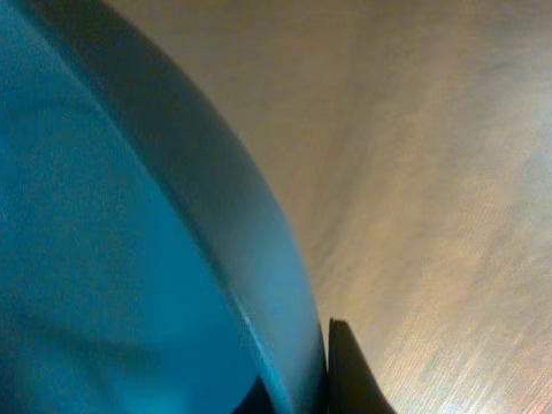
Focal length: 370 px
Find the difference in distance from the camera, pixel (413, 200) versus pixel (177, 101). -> approx. 18.7 cm
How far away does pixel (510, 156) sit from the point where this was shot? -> approx. 23.0 cm
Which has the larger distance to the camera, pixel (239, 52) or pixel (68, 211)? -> pixel (239, 52)
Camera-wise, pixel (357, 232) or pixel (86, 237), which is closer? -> pixel (86, 237)
